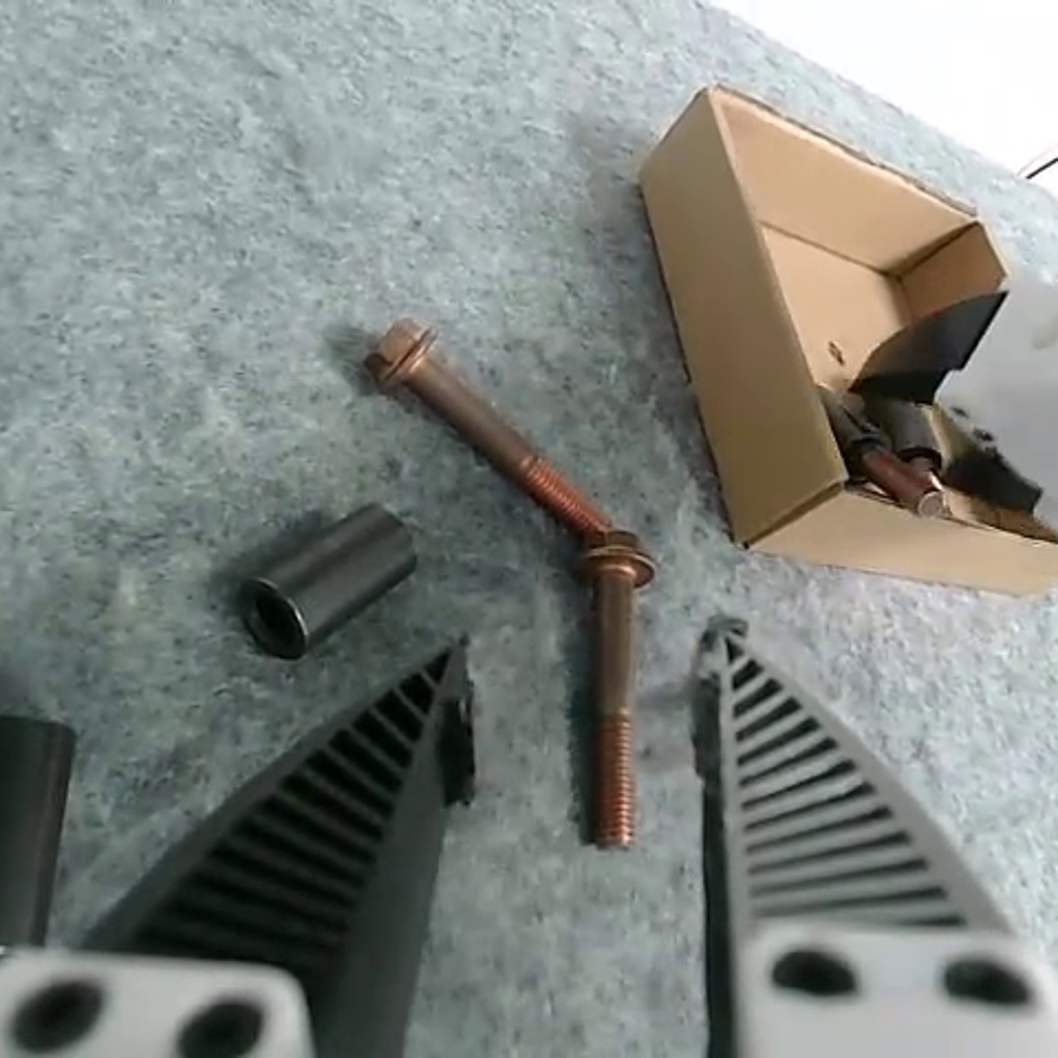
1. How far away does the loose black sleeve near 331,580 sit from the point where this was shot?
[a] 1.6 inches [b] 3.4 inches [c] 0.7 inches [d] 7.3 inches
d
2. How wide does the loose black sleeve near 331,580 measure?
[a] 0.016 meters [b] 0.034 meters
a
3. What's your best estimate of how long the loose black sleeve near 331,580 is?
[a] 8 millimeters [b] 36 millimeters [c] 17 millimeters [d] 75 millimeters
b
